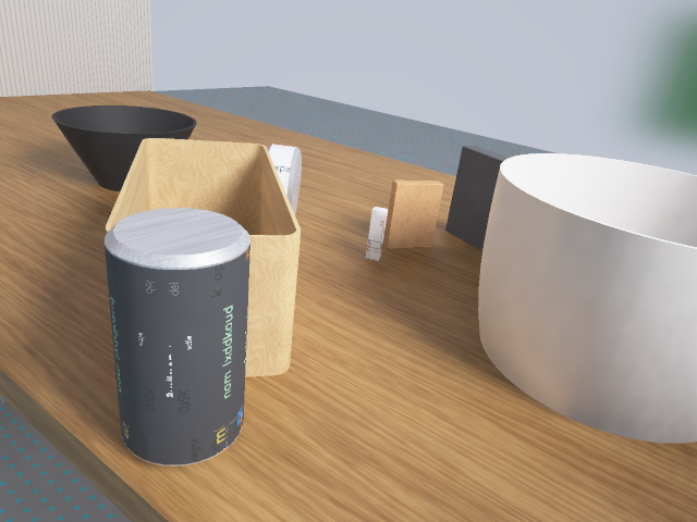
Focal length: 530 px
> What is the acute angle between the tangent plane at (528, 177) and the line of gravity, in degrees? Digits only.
1
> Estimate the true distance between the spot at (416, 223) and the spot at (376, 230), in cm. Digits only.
6
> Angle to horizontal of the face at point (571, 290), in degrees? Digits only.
87
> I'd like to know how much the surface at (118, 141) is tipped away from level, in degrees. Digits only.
63
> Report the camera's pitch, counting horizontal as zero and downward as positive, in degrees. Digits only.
25
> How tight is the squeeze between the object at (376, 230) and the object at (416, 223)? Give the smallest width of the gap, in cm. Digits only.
3
